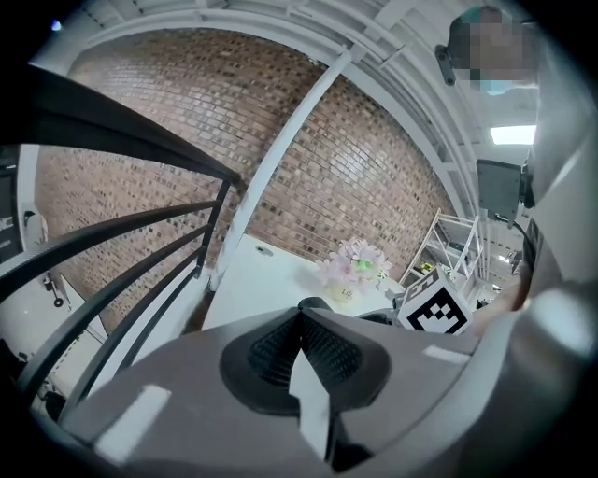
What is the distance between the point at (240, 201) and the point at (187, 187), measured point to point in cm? 46.7
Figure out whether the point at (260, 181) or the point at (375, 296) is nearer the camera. point at (375, 296)
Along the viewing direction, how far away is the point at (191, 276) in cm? 81.4
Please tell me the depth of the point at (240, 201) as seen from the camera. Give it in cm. 105.3
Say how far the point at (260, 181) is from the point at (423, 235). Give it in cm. 218.1
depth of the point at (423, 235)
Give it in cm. 160.3
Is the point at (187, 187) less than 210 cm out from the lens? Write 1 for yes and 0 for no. 1
